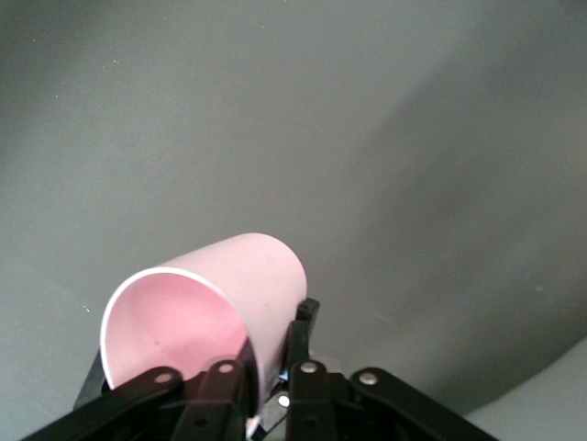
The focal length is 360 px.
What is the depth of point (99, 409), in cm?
9.7
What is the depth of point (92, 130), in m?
0.511
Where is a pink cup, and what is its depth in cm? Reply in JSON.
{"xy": [184, 314], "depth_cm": 17.6}
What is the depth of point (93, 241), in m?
0.576
